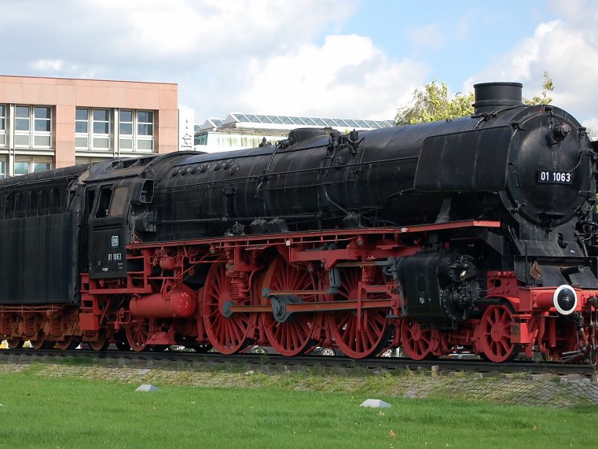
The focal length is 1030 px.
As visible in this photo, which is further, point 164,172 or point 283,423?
point 164,172

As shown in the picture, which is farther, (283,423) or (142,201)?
(142,201)

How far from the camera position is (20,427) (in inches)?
504

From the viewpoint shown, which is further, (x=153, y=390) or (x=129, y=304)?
(x=129, y=304)

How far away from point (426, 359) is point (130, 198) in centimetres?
884

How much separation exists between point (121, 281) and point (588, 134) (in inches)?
443

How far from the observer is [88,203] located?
25399 millimetres

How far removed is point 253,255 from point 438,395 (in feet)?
22.1

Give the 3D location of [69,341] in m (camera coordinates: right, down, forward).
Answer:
(-5.91, 3.02, 26.31)

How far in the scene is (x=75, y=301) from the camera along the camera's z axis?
2501 centimetres

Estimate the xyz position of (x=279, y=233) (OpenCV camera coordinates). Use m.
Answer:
(-0.40, 0.19, 20.76)

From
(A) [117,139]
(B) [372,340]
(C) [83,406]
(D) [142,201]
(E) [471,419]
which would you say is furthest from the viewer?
(A) [117,139]

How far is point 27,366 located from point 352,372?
8.64 meters

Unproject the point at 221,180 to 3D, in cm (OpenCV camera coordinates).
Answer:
(-174, -99, 2301)

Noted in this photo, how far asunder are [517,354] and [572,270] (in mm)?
1805

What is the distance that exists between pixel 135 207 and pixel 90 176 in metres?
2.17

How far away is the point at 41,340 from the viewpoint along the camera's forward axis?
26755 mm

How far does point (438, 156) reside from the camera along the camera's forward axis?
1799 centimetres

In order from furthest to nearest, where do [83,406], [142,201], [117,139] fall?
[117,139]
[142,201]
[83,406]

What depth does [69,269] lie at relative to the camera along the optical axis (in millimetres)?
25019

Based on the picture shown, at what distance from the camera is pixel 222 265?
22.6 meters

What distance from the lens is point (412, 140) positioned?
63.2 ft

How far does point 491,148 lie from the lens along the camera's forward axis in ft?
57.7
